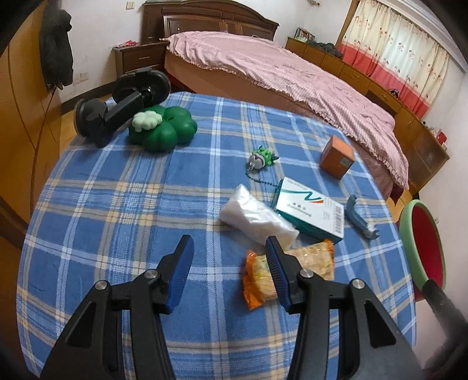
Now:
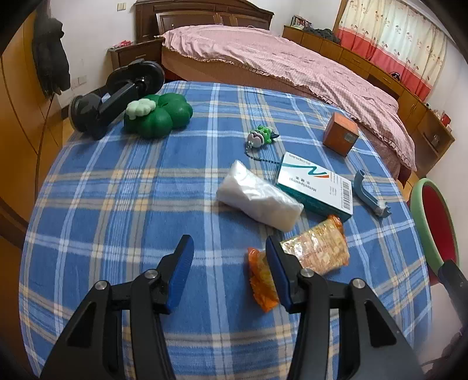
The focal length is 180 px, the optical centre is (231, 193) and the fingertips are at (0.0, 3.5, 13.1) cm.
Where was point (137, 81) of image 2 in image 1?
[143, 91]
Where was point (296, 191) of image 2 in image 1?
[292, 216]
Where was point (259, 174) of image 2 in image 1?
[258, 197]
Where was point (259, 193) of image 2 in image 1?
[260, 217]
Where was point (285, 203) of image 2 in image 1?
[283, 229]
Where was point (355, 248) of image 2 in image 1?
[343, 267]
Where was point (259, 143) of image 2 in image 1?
[260, 165]
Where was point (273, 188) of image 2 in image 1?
[272, 214]
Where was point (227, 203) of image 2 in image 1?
[228, 223]
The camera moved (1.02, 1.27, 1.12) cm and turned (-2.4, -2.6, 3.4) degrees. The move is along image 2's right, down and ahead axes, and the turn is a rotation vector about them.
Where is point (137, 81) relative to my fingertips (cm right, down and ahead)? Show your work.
Same point in image 1: (143, 91)
Lens distortion: too large to triangulate
Depth ≈ 20.9 cm
Right of the camera ≈ -14.5 cm
Down from the camera ≈ -17.2 cm
From the fingertips = (right, down, depth) − fingertips = (-14.5, -17.2, 20.9) − (0.0, 3.5, 13.1) = (-14.5, -20.7, 7.8) cm
Between the fingers? no
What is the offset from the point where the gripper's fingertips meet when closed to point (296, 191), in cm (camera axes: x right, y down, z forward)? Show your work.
Same point in image 1: (292, 216)
Lens distortion: small
With the camera's turn undone = (292, 216) rotated by (2.4, 2.6, -3.4) degrees = (302, 205)
Parallax in y = 205 − 191 = 14 px
Pixels from centre = 205 − 193 = 12 px
Depth = (focal length × move down − pixels from centre × move ahead) ÷ parallax = (180 × 1.27 − 12 × 1.12) ÷ 14 = (228.6 − 13.44) ÷ 14 = 215.16 ÷ 14 = 15.4 cm
Right of the camera = (x − centre x) × depth ÷ focal length = (296 − 231) × 15.4 ÷ 180 = 5.6 cm
Down from the camera = (y − centre y) × depth ÷ focal length = (191 − 193) × 15.4 ÷ 180 = -0.2 cm
From the fingertips = (right, down, depth) − fingertips = (5.6, -0.2, 15.4) − (0.0, 3.5, 13.1) = (5.6, -3.7, 2.3) cm
Between the fingers? no
